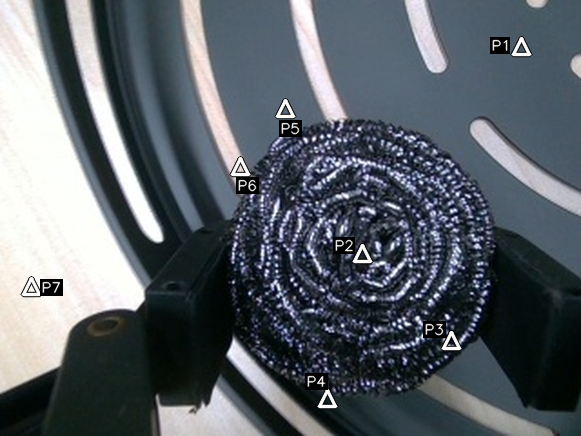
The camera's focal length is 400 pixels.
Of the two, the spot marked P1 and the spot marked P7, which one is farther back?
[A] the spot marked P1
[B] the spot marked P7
[B]
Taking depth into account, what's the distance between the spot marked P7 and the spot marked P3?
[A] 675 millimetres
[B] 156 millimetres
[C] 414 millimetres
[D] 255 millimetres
[B]
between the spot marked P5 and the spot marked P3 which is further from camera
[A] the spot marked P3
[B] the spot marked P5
[B]
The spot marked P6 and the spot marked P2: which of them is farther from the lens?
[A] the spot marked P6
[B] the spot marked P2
[A]
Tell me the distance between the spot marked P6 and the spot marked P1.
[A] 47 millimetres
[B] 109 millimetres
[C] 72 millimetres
[B]
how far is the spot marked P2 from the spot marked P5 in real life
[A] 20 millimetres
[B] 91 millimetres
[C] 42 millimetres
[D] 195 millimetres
[B]
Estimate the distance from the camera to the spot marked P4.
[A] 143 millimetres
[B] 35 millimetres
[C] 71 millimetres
[A]
